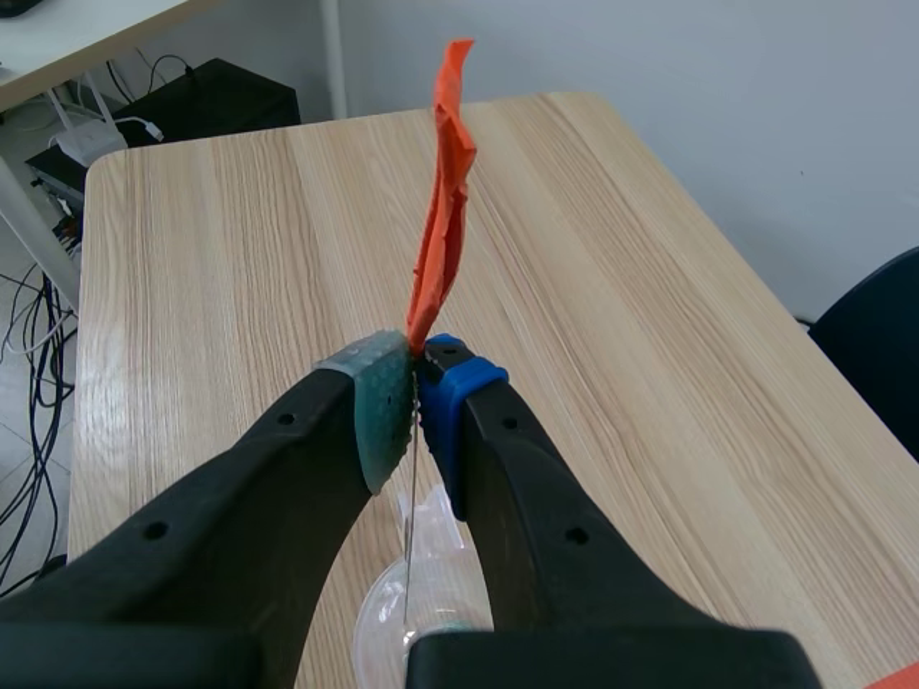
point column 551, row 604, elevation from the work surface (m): 0.327
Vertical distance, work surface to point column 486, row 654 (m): 0.340
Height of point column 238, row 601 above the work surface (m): 0.312
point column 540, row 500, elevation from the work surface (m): 0.320
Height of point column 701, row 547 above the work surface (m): 0.000
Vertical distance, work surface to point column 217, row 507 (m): 0.321
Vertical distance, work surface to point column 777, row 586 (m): 0.000
